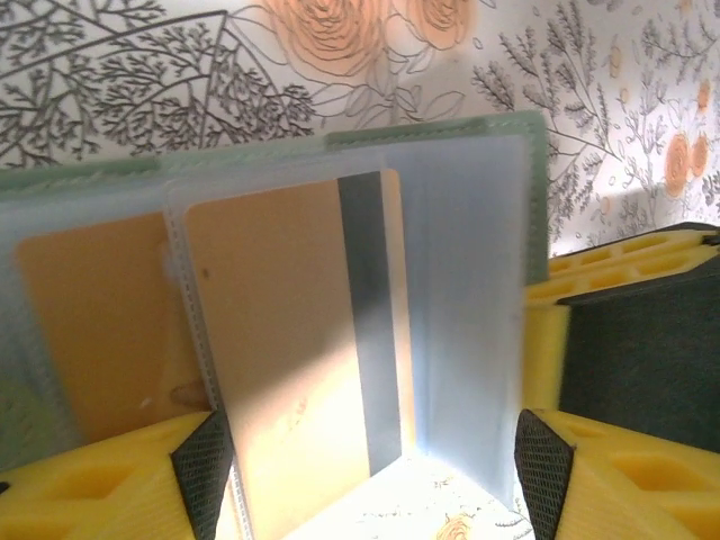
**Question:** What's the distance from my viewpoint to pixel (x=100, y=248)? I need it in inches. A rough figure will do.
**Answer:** 3 inches

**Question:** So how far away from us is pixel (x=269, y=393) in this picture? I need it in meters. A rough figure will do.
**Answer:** 0.10 meters

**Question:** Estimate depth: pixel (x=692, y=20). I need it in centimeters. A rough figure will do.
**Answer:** 25 centimeters

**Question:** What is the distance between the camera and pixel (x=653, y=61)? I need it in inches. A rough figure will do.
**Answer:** 9 inches

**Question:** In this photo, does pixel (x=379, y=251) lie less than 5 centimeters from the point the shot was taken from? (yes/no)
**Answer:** No

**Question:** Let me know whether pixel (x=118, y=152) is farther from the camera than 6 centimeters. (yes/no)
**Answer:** Yes

